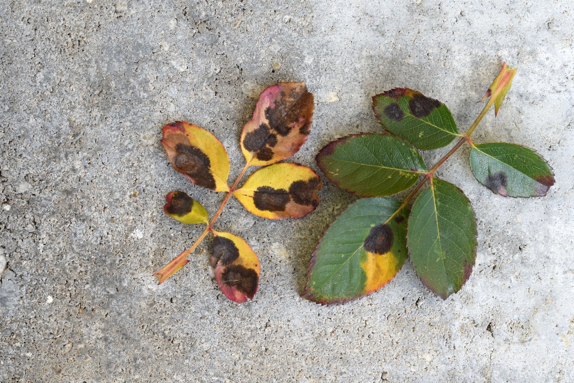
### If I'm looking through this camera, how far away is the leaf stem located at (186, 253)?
Approx. 19.2 centimetres.

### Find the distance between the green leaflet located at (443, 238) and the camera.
Approx. 18.3 centimetres.

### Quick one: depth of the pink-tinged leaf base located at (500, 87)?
Approx. 18.7 centimetres.

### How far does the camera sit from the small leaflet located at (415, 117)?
Approx. 18.6 centimetres.

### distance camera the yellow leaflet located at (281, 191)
Approx. 19.0 centimetres.

